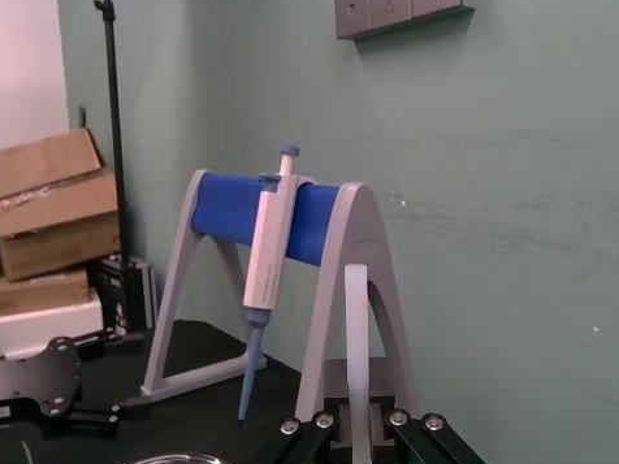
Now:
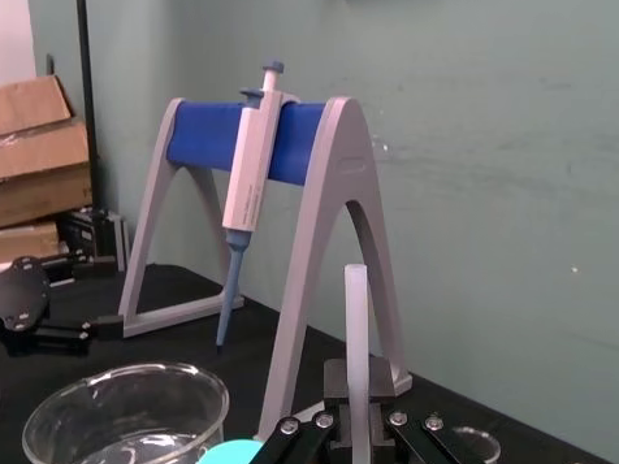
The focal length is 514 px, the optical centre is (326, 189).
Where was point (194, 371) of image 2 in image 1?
[217, 462]
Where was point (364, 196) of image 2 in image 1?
[379, 277]
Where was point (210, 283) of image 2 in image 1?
[233, 342]
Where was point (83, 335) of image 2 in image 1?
[113, 419]
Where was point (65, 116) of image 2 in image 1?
[96, 166]
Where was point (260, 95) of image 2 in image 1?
[277, 179]
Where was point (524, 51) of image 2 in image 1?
[535, 113]
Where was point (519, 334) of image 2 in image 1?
[543, 393]
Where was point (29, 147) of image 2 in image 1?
[61, 198]
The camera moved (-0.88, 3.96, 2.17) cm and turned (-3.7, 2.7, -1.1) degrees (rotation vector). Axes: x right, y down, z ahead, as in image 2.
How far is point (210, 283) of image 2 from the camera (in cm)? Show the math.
In image 1: (233, 342)
Lens distortion: small
Corrected for the turn = (233, 342) rotated by (3.7, -2.7, 1.1) degrees = (207, 306)
Disparity in y = 306 - 283 = 23 px
Pixels from centre = 306 - 189 = 117 px
Depth = (focal length * move down - pixels from centre * move ahead) / disparity = (514 * 3.96 - 117 * 2.17) / 23 = (2035.44 - 253.89) / 23 = 1781.55 / 23 = 77.5 cm
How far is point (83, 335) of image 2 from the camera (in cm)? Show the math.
In image 1: (113, 419)
Lens distortion: small
Corrected for the turn = (113, 419) rotated by (3.7, -2.7, 1.1) degrees = (86, 380)
Disparity in y = 380 - 335 = 45 px
Pixels from centre = 380 - 189 = 191 px
Depth = (focal length * move down - pixels from centre * move ahead) / disparity = (514 * 3.96 - 191 * 2.17) / 45 = (2035.44 - 414.47) / 45 = 1620.97 / 45 = 36.0 cm
